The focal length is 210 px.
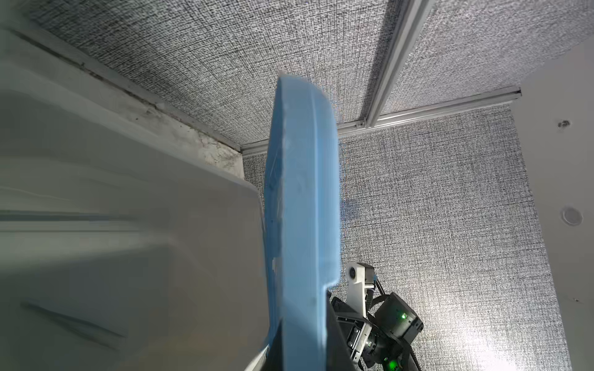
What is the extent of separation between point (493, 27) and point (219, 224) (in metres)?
0.61

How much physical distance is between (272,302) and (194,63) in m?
0.40

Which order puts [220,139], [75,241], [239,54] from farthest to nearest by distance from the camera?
1. [220,139]
2. [239,54]
3. [75,241]

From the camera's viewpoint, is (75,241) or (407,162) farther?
(407,162)

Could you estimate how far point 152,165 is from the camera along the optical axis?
0.661 ft

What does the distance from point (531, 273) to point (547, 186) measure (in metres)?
0.26

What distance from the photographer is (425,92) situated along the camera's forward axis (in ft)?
1.99

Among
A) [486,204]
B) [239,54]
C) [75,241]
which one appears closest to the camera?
[75,241]

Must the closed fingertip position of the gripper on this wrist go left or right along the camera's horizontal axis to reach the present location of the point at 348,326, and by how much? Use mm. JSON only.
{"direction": "right", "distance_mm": 66}

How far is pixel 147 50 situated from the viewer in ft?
1.07

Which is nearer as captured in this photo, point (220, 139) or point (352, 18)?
point (352, 18)

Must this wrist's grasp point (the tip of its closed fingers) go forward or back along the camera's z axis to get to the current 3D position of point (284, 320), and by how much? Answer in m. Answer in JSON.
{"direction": "back", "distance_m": 0.033}

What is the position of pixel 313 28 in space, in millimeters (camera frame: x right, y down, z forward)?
(12, -252, 344)

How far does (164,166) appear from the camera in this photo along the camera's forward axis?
209 mm

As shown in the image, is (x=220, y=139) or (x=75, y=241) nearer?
(x=75, y=241)

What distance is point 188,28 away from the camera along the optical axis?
30.9 cm

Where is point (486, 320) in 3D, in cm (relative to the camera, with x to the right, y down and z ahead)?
(57.7, 39.1, 66.4)

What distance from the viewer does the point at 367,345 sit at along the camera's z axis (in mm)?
370

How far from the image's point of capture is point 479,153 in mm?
694

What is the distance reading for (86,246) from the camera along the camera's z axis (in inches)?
9.92

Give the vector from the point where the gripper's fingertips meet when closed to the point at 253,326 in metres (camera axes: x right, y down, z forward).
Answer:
(-0.084, 0.154, 0.240)

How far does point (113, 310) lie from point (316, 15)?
0.48m

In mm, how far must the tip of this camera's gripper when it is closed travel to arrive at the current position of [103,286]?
314

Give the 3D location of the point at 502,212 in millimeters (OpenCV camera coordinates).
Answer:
(640, 67, 674)

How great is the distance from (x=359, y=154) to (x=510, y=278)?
0.60 m

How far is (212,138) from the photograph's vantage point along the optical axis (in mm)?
585

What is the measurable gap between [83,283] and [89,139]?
0.20m
